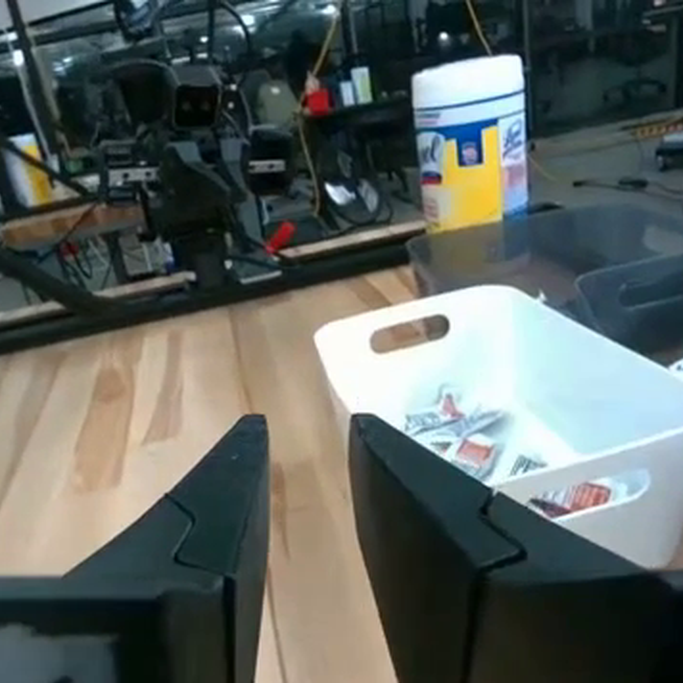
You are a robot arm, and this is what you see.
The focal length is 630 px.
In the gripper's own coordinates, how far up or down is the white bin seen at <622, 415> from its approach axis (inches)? You'd move 3.5in down.
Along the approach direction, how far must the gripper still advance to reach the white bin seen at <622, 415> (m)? Estimated 0.185m.
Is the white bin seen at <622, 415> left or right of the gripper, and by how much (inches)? Around 6.7in to the right.
